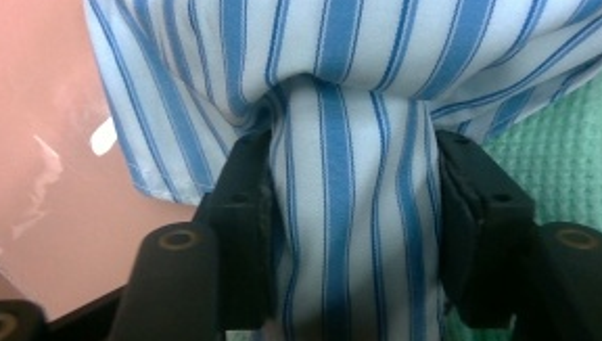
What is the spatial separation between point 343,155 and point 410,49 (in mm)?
22

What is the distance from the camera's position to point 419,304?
86 mm

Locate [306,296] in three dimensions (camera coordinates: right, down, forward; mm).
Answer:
(1, 24, 85)

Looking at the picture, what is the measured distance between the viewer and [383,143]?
3.26 inches

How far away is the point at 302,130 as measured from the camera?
0.08m

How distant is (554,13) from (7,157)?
13.9 cm

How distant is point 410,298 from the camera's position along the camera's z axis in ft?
0.28

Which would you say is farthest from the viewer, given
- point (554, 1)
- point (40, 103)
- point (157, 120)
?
point (40, 103)

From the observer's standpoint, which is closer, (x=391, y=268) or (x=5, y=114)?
(x=391, y=268)

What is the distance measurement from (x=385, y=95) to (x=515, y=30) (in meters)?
0.02

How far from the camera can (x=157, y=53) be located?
99mm

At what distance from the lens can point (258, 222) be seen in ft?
0.25

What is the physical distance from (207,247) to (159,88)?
47mm

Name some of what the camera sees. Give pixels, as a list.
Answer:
- blue-and-white striped cloth (368,80)
- green waffle-weave cloth (586,164)

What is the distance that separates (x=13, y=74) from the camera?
0.412 ft

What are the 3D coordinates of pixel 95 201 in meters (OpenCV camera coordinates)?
(-0.058, 0.009, 0.129)

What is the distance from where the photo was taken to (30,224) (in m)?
0.13

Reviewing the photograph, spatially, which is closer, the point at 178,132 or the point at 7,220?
the point at 178,132
